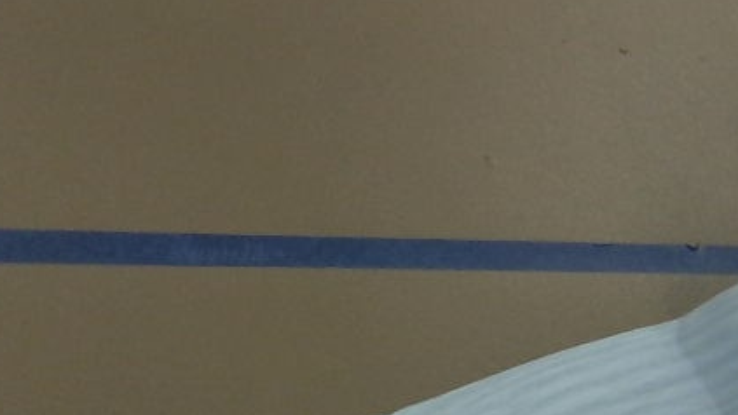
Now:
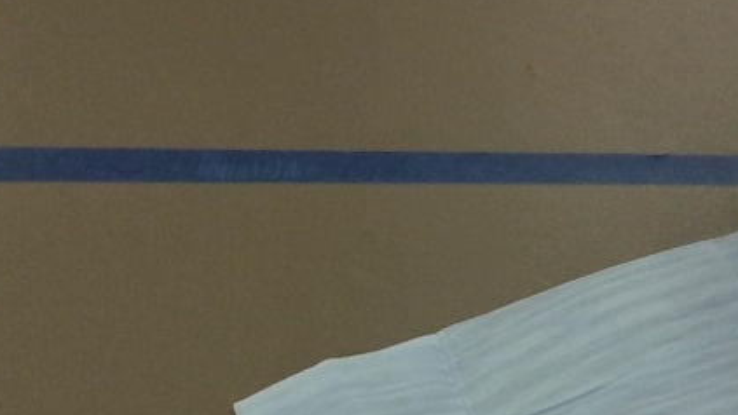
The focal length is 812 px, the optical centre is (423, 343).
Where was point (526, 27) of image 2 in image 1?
[483, 117]
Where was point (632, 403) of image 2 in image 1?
out of view
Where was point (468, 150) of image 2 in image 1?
[425, 237]
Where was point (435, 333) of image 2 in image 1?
out of view
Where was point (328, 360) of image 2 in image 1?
out of view
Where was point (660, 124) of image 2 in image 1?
[606, 214]
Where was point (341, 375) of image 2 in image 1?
out of view
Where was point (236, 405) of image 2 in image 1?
out of view
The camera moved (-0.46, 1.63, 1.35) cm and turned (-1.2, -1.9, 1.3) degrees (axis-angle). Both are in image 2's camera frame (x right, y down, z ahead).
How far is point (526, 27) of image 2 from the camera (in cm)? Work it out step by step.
Match in image 1: (483, 117)
Lens distortion: small
Corrected for the turn = (483, 117) rotated by (1.2, 1.9, -1.3) degrees = (505, 96)
Shift in y = 96 − 27 = 69 px
Pixels from centre = 96 − 343 = -247 px
Depth = (focal length × move down − pixels from centre × move ahead) ÷ shift = (812 × 1.63 − (-247) × 1.35) ÷ 69 = (1323.56 − (-333.45)) ÷ 69 = 1657.01 ÷ 69 = 24.0 cm
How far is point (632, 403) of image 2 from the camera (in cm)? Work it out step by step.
Match in image 1: out of view, so can't triangulate
Depth by eye ≈ 19.0 cm
